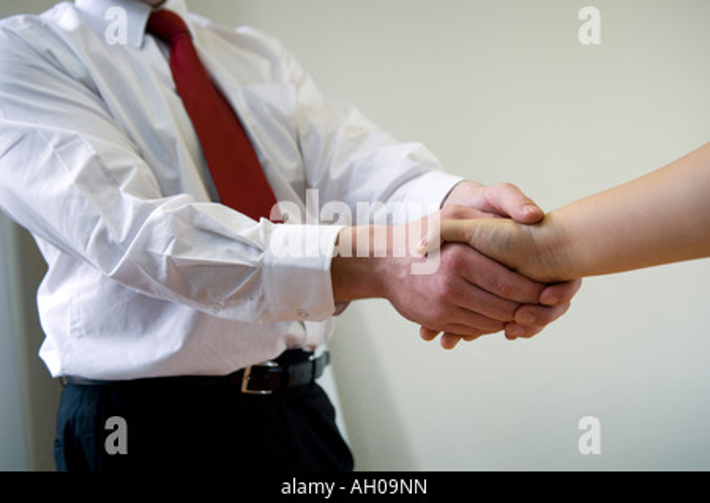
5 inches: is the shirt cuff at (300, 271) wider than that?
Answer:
no
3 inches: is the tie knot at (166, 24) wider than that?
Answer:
no
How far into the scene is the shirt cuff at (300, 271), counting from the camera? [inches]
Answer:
It's 39.3 inches away.
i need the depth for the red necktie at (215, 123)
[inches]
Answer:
It's about 47.6 inches away.
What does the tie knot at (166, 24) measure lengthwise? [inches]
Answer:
That's around 2.0 inches.
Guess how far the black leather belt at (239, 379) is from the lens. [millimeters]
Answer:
That's 1149 millimeters.
